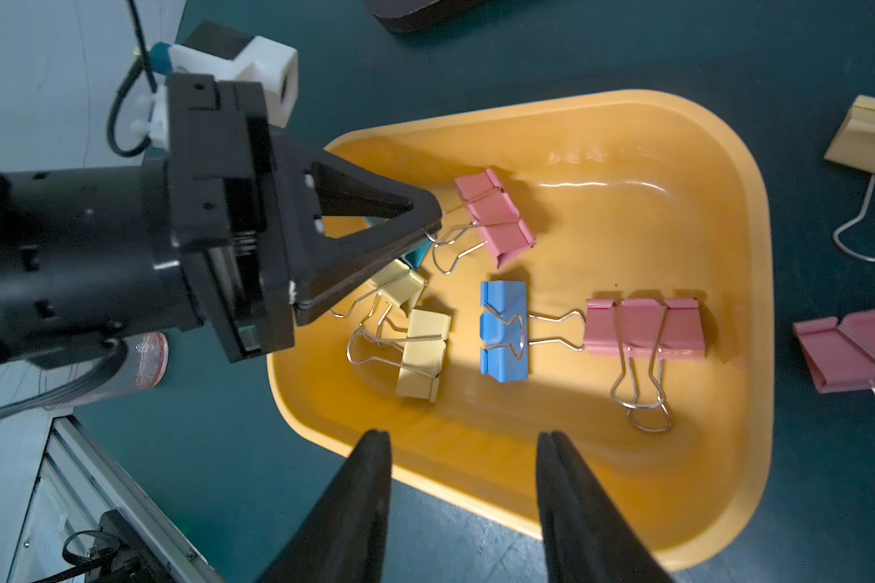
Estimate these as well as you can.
### Find the gripper displacement, left-right and up-down in the camera view, that aligns it with the pink clip at pixel (x=493, y=211).
(A) right 2.4 cm; up 0.4 cm (B) left 2.4 cm; up 0.4 cm
A

### The distance from the gripper fingertips to the blue clip at pixel (x=505, y=319) is what?
(A) 5.4 cm (B) 3.5 cm (C) 12.5 cm (D) 8.2 cm
C

### Question for the scene: gripper goes 6 cm ahead in its facing direction — is the pink clip at pixel (x=493, y=211) still beyond it?
(A) Yes (B) No
A

